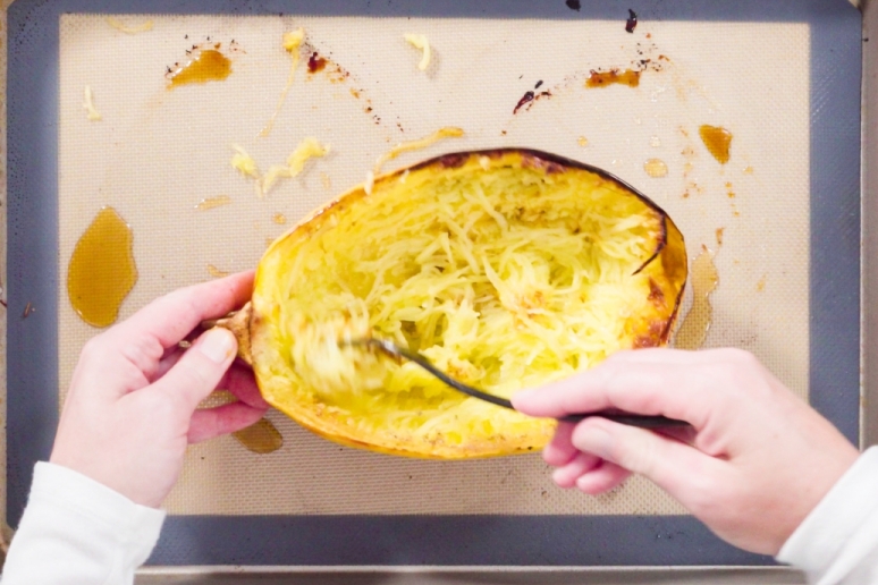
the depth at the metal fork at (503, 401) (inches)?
22.9 in
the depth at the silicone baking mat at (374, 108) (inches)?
26.3 in
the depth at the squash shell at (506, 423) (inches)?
23.6 in
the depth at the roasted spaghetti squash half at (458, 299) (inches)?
25.1 in
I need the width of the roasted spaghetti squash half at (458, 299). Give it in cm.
13.9 cm
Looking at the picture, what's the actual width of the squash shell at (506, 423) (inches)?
5.2 in
